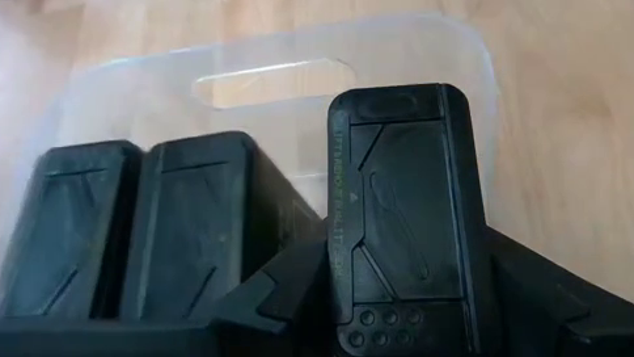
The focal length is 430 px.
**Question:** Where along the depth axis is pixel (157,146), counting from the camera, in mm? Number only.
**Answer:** 116

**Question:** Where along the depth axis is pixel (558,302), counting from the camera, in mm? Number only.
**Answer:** 59

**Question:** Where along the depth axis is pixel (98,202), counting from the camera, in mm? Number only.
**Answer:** 113

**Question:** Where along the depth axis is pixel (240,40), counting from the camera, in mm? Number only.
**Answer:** 245

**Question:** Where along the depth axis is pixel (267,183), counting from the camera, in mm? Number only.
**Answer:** 116

